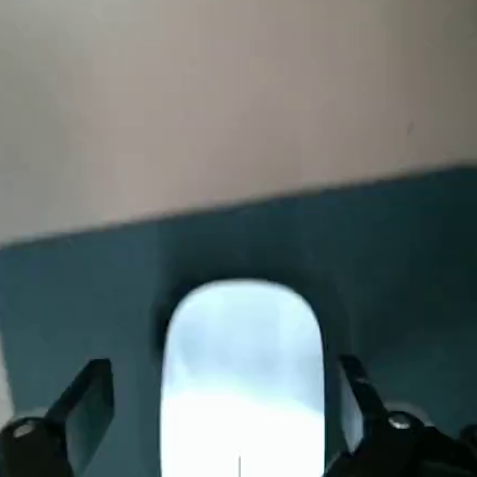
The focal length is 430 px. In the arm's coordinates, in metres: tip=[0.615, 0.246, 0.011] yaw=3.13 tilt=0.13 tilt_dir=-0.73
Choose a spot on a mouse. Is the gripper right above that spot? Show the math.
Mouse: pixel (241, 368)
Going straight down, the gripper lands at: (227, 364)
Offset right in the image ~ 0.007 m
Offset up in the image ~ 0.004 m
Image right, in the arm's axes = (cos(yaw), sin(yaw)) = (cos(3.13), sin(3.13)) = (-1.000, 0.012)
Image up, in the arm's axes = (-sin(yaw), cos(yaw)) = (-0.012, -1.000)
Move = offset right * image right + offset up * image up = 0.007 * (-1.000, 0.012) + 0.004 * (-0.012, -1.000) = (-0.007, -0.004) m
New position = tip + move = (0.615, 0.246) + (-0.007, -0.004) = (0.608, 0.242) m
Length of the move = sqrt((-0.007)**2 + (-0.004)**2) = 0.008 m
Lined up (within 0.02 m)? 0.008 < 0.02, so yes
